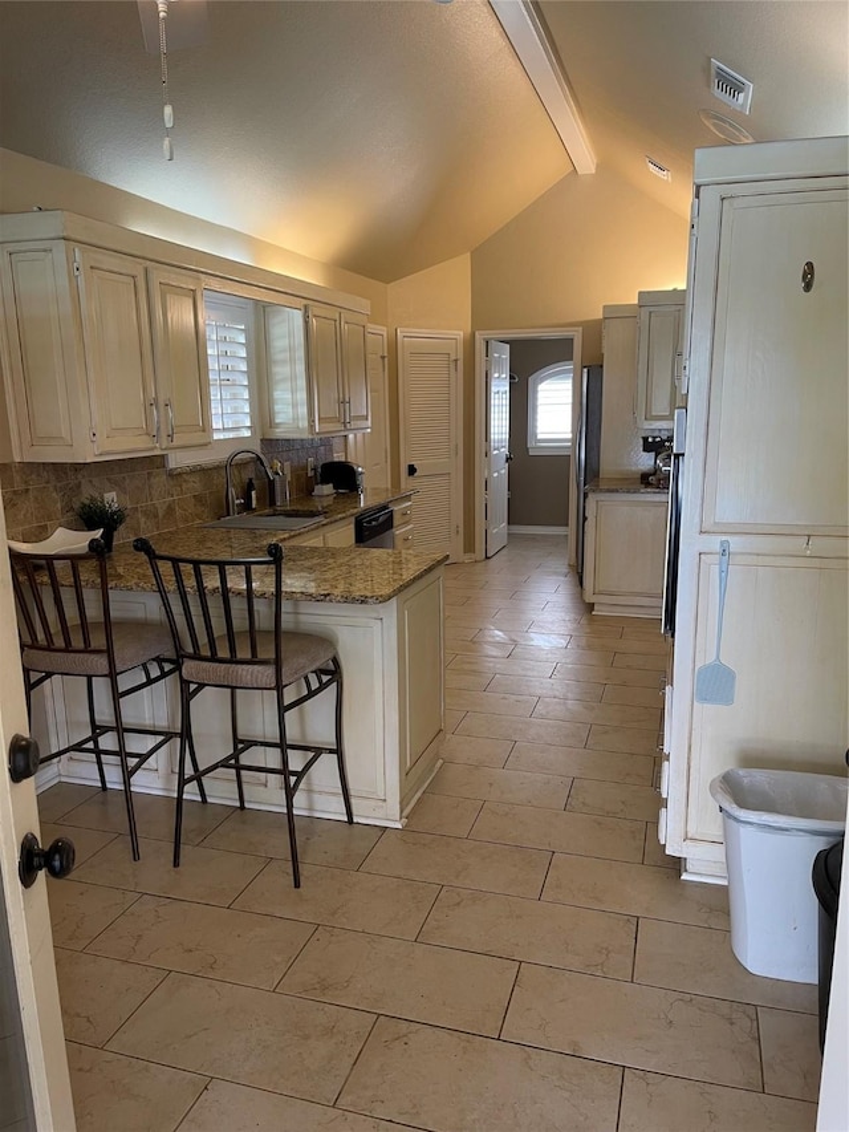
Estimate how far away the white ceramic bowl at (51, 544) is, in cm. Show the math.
Edges: (7, 541), (99, 538)
True size ≈ 35.7 cm
Size in pixels = √((99 - 7)² + (541 - 538)²) = 92 px
Focal length ≈ 810 px
Depth = focal length × true size / size in pixels = 810 × 35.7 / 92 = 314.3 cm
